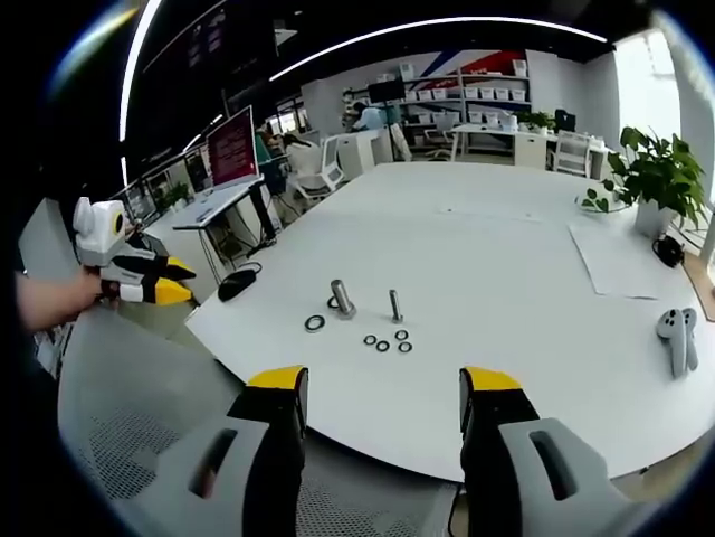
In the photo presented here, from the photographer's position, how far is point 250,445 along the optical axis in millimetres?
47

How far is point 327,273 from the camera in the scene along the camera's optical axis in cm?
48.6

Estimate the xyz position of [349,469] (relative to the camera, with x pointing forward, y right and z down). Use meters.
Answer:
(0.188, -0.025, 0.224)

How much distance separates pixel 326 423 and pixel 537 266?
44.5 cm

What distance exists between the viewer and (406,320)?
350 millimetres

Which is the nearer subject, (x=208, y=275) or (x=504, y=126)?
(x=208, y=275)

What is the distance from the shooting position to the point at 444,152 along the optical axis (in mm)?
3882

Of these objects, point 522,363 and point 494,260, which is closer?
point 522,363

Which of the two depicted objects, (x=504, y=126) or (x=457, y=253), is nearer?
(x=457, y=253)

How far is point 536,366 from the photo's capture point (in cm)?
23.3

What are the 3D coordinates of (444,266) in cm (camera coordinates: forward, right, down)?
(43.2, 13.7, -0.1)

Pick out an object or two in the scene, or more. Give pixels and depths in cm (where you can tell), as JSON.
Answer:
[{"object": "potted plant", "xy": [657, 173]}, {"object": "chair", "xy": [134, 403]}, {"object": "white controller", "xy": [676, 337]}, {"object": "red-lit monitor", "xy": [232, 147], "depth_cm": 62.6}]

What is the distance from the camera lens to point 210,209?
56.6cm

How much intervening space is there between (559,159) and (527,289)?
330.7 cm

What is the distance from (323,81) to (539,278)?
5.602 meters

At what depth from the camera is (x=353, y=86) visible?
3900mm

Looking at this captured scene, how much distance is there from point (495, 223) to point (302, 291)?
48.0cm

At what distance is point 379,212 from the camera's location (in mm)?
686
